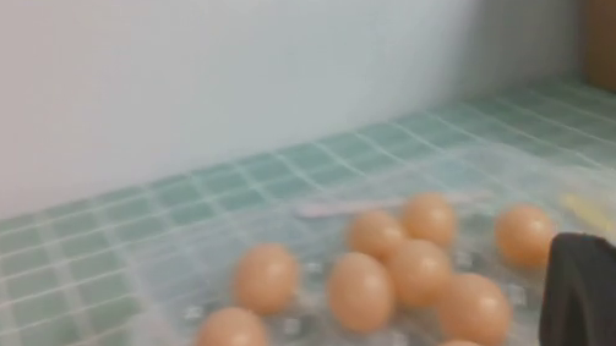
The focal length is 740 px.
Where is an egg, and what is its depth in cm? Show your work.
Pixel: (360, 291)
Endpoints: (360, 253), (360, 331)
Size in the image = 331 - 253 = 78 px
Real size: about 4.8 cm
Distance from the camera = focal length * real size / size in the image = 740 * 4.8 / 78 = 45.5 cm
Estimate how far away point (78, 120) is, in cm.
65.5
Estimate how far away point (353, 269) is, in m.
0.463
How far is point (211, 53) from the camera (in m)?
0.684
